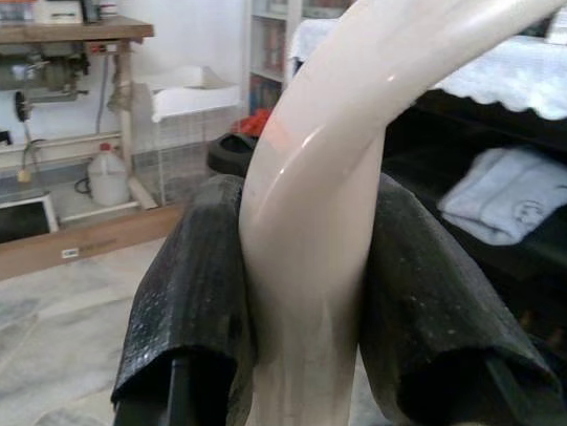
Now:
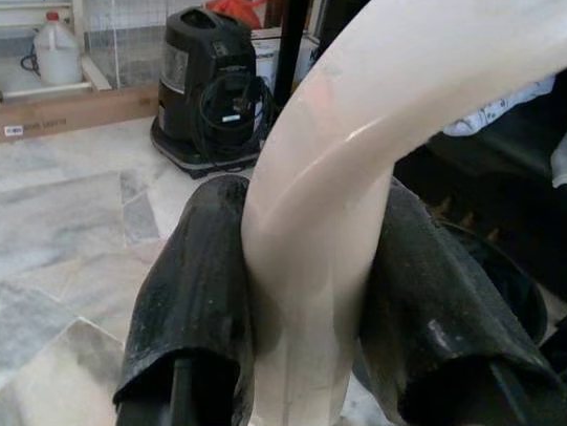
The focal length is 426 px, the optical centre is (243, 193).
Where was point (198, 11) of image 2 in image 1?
[235, 136]
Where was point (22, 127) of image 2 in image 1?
[78, 249]
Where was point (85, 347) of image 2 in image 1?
out of view
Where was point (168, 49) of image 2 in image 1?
[210, 172]
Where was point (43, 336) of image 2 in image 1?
out of view
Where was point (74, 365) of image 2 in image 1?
out of view
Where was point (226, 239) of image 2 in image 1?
on the gripper
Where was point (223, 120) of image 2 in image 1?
hidden
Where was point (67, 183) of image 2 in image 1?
[119, 301]
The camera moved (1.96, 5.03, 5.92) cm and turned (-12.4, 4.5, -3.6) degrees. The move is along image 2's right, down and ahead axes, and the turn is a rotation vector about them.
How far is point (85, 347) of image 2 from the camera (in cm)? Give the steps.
Match in image 1: out of view, so can't triangulate
Depth ≈ 83.1 cm
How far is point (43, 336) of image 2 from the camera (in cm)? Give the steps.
Match in image 1: out of view, so can't triangulate
Depth ≈ 83.8 cm
